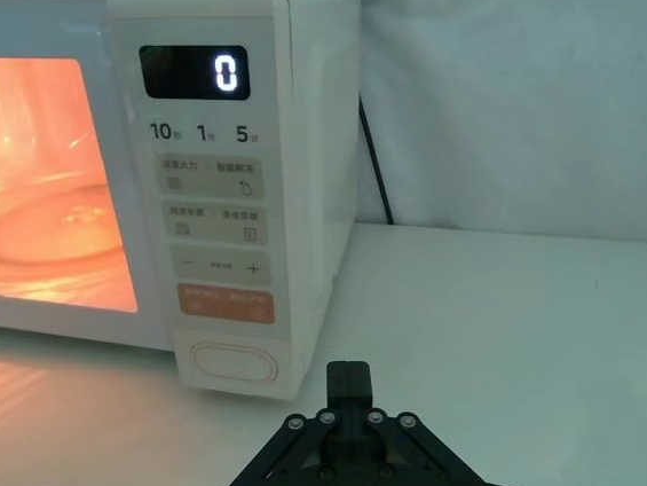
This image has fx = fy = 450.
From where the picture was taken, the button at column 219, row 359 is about 11.2 in away.
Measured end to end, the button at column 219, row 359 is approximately 2.2 in.
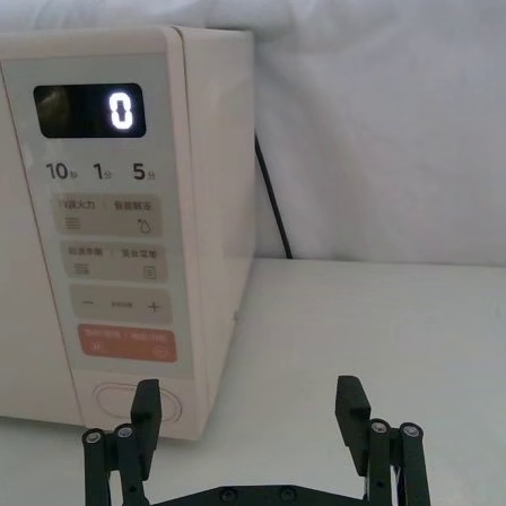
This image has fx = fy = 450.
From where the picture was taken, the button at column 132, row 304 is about 9.6 in away.
